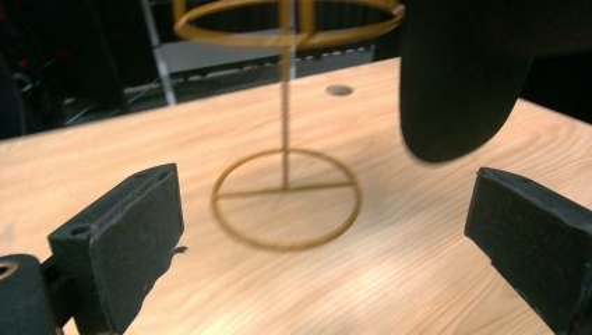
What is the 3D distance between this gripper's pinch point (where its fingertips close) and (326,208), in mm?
202

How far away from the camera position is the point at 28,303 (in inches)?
1.91

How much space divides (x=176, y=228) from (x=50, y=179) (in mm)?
365

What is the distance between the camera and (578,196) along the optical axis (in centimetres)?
32.6

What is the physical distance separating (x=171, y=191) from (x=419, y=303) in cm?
21.8

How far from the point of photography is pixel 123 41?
5.705 ft

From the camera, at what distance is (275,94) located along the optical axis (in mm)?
541

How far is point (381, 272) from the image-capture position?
25.2cm

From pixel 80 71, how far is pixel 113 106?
22.9 centimetres

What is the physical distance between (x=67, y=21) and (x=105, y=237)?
6.023 ft

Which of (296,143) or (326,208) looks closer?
(326,208)

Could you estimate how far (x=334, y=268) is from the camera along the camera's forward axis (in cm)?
25.5

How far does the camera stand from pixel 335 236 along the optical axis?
11.16 inches

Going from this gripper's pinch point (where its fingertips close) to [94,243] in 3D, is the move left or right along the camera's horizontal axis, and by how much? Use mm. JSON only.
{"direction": "left", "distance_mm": 48}

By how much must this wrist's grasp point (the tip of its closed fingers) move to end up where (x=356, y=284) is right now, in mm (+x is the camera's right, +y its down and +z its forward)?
(39, 86, 131)

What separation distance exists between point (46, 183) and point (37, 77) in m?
1.611

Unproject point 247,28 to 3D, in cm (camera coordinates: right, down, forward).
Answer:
(-32.3, -93.2, 202.1)

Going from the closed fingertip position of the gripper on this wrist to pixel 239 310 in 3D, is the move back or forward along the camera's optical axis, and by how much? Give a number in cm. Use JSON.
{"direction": "forward", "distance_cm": 11.4}

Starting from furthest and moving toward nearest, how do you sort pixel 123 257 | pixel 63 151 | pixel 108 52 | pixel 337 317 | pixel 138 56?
pixel 138 56
pixel 108 52
pixel 63 151
pixel 337 317
pixel 123 257

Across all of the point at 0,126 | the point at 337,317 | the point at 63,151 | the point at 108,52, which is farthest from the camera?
the point at 108,52

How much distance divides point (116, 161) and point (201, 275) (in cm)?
22.0

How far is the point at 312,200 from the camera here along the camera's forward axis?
0.322 meters

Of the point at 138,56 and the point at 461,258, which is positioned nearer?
the point at 461,258

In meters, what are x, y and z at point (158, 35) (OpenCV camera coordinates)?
(-0.689, -0.663, 1.508)

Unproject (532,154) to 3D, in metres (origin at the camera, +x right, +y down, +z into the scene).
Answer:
(0.306, -0.018, 0.389)

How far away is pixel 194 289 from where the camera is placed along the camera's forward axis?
241mm

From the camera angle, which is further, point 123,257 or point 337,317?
point 337,317
